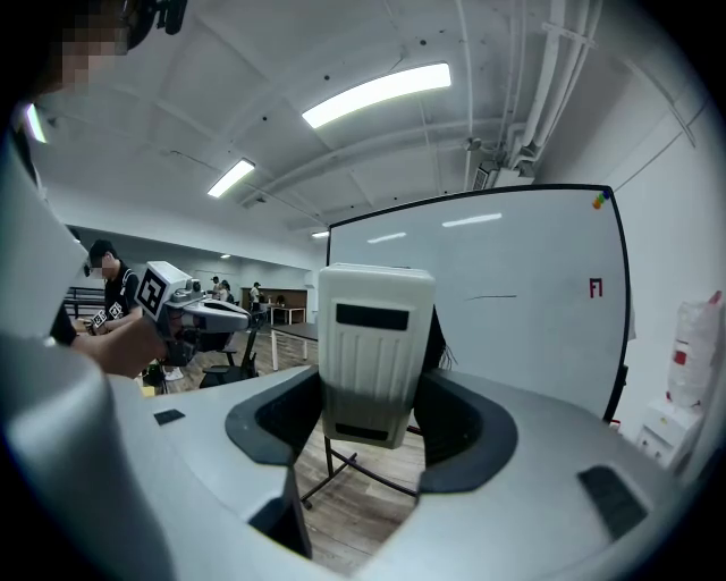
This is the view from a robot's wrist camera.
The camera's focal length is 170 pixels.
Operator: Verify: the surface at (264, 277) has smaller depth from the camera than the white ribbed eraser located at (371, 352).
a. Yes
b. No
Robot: b. No
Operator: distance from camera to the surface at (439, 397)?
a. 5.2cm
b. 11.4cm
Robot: a. 5.2cm
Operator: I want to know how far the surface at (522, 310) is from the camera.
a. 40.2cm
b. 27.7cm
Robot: a. 40.2cm
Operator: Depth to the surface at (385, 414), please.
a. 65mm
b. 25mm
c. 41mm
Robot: a. 65mm
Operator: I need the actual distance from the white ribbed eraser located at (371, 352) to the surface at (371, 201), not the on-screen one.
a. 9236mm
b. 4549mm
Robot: b. 4549mm
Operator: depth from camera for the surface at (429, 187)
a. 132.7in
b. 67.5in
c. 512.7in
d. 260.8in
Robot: a. 132.7in
